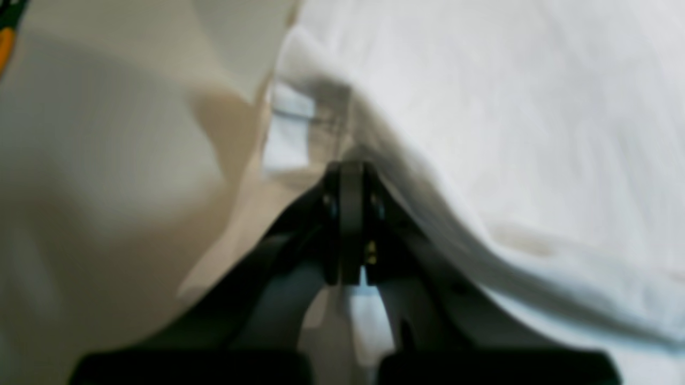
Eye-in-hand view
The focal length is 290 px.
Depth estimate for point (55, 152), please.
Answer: Approx. 7.1 inches.
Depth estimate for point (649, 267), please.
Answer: Approx. 4.2 inches.
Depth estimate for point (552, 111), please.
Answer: Approx. 5.1 inches.
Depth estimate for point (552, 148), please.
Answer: Approx. 4.9 inches.
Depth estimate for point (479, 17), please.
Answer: Approx. 5.9 inches.
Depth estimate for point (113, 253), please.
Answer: Approx. 6.0 inches.
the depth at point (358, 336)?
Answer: Approx. 4.6 inches.
